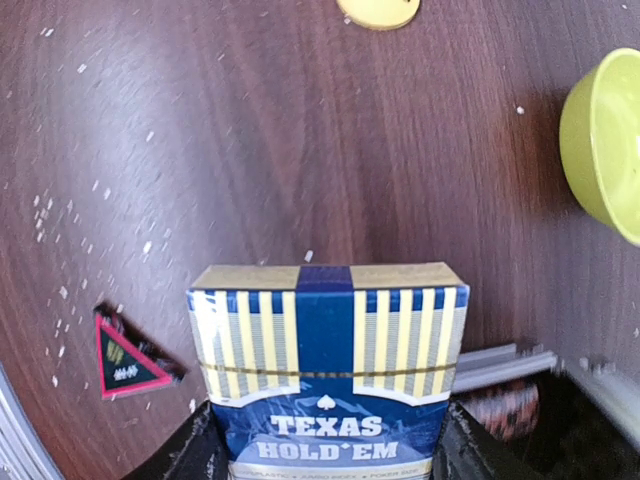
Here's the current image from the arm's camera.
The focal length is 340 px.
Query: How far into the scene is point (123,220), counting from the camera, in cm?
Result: Its depth is about 16.9 cm.
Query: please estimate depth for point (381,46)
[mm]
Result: 162 mm.
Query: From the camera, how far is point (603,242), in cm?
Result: Depth: 18.6 cm.
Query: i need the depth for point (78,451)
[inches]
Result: The camera is 7.6 in from point (78,451).
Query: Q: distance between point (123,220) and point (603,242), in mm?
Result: Around 314 mm.
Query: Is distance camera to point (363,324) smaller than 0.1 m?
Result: Yes
